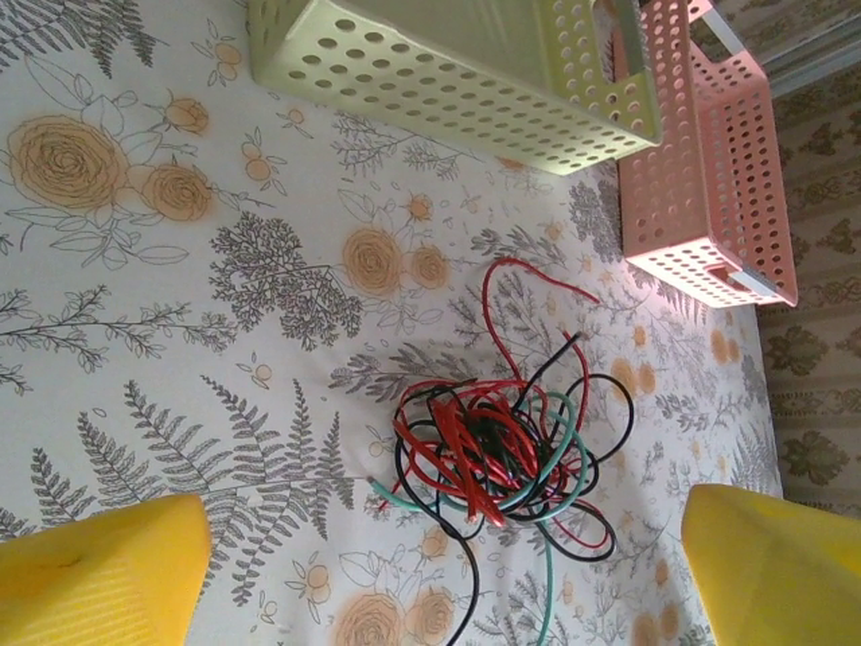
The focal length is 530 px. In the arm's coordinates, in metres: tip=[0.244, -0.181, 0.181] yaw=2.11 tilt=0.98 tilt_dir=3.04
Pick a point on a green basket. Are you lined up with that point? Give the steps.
Green basket: at (501, 77)
Going straight down, the gripper lands at: (177, 493)
Error right in the image ≈ 0.110 m
Error up in the image ≈ 0.206 m
Image right, in the arm's axes = (cos(yaw), sin(yaw)) = (cos(2.11), sin(2.11)) = (-0.513, 0.858)
Image up, in the arm's axes = (-sin(yaw), cos(yaw)) = (-0.858, -0.513)
Move = error right × image right + error up × image up = 0.110 × (-0.513, 0.858) + 0.206 × (-0.858, -0.513) = (-0.233, -0.011) m
New position = tip + move = (0.244, -0.181) + (-0.233, -0.011) = (0.011, -0.192) m
Distance to move = √((-0.233)² + (-0.011)²) = 0.233 m
Lined up (within 0.02 m)? 0.233 ≥ 0.02, so no
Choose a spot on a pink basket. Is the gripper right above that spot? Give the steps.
Pink basket: at (704, 201)
Going straight down, the gripper lands at: (177, 493)
Error right in the image ≈ 0.350 m
Error up in the image ≈ 0.216 m
Image right, in the arm's axes = (cos(yaw), sin(yaw)) = (cos(2.11), sin(2.11)) = (-0.513, 0.858)
Image up, in the arm's axes = (-sin(yaw), cos(yaw)) = (-0.858, -0.513)
Move = error right × image right + error up × image up = 0.350 × (-0.513, 0.858) + 0.216 × (-0.858, -0.513) = (-0.365, 0.189) m
New position = tip + move = (0.244, -0.181) + (-0.365, 0.189) = (-0.121, 0.008) m
Distance to move = √((-0.365)² + 0.189²) = 0.411 m
Lined up (within 0.02 m)? 0.411 ≥ 0.02, so no
